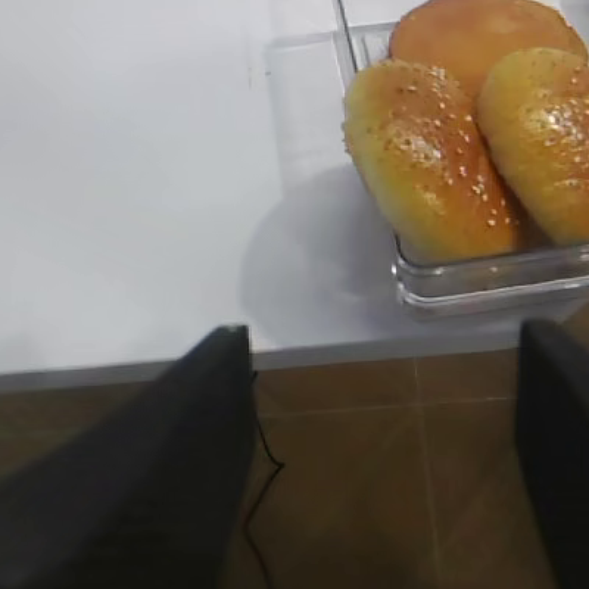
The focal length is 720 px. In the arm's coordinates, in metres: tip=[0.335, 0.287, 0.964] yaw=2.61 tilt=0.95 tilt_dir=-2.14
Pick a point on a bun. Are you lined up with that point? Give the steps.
Bun: pixel (564, 131)
Where the gripper would land if lowered straight down: (354, 553)
Error right in the image: about 0.071 m
Error up in the image: about 0.128 m
Image right, in the arm's axes = (cos(yaw), sin(yaw)) = (cos(2.61), sin(2.61)) = (-0.862, 0.507)
Image up, in the arm's axes = (-sin(yaw), cos(yaw)) = (-0.507, -0.862)
Move = error right * image right + error up * image up = 0.071 * (-0.862, 0.507) + 0.128 * (-0.507, -0.862) = (-0.126, -0.074) m
Target = tip + move = (0.335, 0.287) + (-0.126, -0.074) = (0.209, 0.213) m
Distance to move = sqrt((-0.126)^2 + (-0.074)^2) = 0.146 m
Lined up (within 0.02 m)? 0.146 >= 0.02, so no
